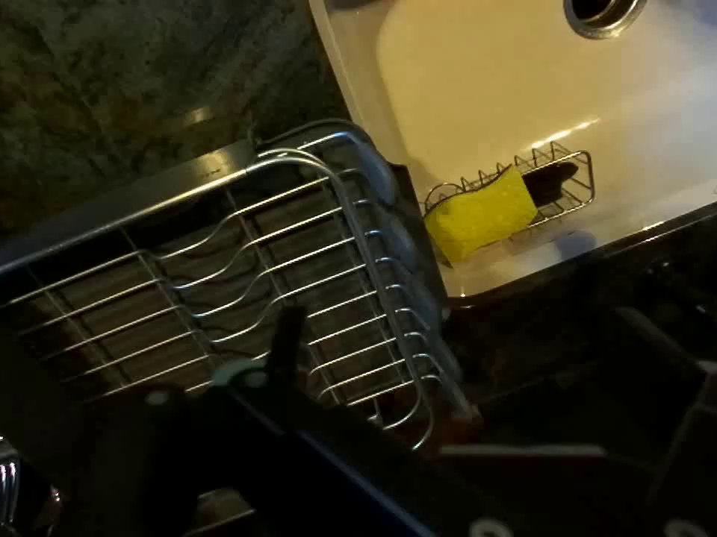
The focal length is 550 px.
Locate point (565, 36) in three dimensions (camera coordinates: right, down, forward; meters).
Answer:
(0.266, -0.299, 0.712)

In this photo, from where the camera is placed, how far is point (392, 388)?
22.54 inches

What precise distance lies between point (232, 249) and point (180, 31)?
0.574 feet

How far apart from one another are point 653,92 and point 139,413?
0.825 metres

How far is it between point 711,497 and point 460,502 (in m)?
0.035

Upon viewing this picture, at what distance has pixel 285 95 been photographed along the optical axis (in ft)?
1.508

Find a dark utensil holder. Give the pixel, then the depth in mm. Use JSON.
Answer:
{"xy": [10, 365], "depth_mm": 436}

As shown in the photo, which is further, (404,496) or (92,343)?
(92,343)

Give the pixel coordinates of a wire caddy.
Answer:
[589,175]

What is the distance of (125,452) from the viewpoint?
9.2cm

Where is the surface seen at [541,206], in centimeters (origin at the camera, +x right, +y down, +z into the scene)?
(21.9, -7.5, 65.9)

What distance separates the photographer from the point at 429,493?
0.075 m

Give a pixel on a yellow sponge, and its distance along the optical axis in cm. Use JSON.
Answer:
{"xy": [484, 212], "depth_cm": 61.7}

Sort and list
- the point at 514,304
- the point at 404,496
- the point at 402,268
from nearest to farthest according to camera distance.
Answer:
the point at 404,496, the point at 402,268, the point at 514,304

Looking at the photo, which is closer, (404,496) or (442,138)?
(404,496)

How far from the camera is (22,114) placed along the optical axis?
1.394 ft

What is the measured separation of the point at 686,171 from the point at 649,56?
18.1 cm

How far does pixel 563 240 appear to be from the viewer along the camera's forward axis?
0.637 metres

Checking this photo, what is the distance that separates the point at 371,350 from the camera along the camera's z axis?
0.547m

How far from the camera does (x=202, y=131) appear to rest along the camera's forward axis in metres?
0.460
